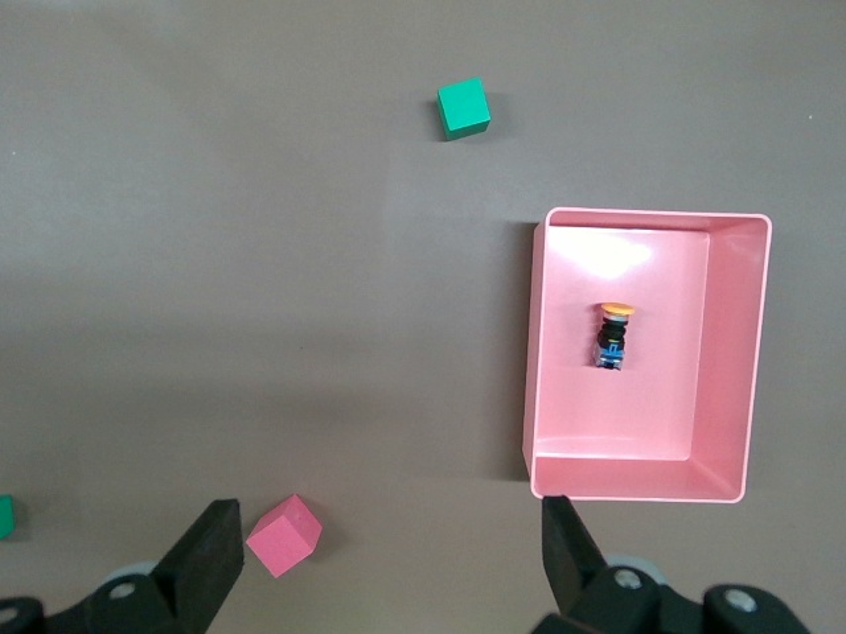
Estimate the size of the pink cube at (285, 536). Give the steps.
Actual span ~ 8.1 cm
Endpoints: (259, 557), (313, 514)
Span in the image = sqrt((313 - 259)**2 + (557 - 514)**2) = 69 px
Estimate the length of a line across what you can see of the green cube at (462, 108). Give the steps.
Actual span ~ 5.3 cm
Endpoints: (440, 114), (486, 103)
Span in the image = sqrt((486 - 440)**2 + (114 - 103)**2) = 47 px
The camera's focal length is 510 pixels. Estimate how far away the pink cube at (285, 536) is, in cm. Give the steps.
Distance = focal length * actual span / span in the image = 510 * 8.1 / 69 = 59.9 cm
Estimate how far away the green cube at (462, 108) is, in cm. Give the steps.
Distance = focal length * actual span / span in the image = 510 * 5.3 / 47 = 57.5 cm
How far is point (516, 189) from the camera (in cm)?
63.3
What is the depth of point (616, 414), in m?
0.67
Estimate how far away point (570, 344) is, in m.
0.66
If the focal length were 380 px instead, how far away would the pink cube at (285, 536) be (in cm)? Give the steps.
Distance = focal length * actual span / span in the image = 380 * 8.1 / 69 = 44.6 cm
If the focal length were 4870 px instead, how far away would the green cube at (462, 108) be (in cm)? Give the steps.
Distance = focal length * actual span / span in the image = 4870 * 5.3 / 47 = 549.2 cm
